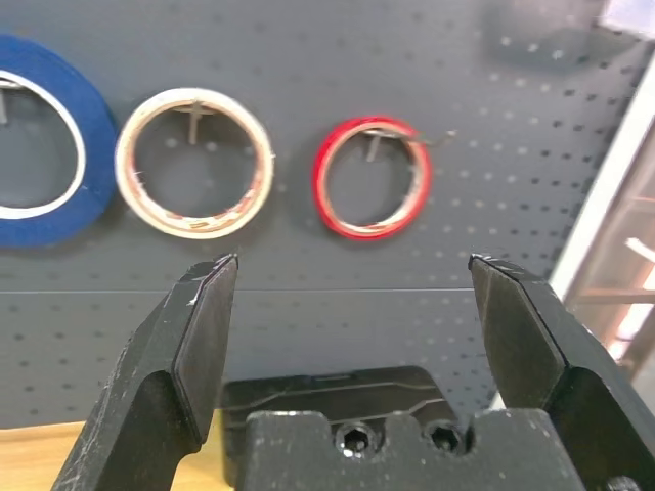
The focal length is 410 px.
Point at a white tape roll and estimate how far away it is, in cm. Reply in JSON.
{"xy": [217, 225], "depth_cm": 26.5}
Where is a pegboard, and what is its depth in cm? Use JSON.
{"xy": [533, 86], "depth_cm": 31.3}
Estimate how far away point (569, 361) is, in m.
0.078
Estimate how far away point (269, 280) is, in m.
0.317
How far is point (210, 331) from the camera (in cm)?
9.7
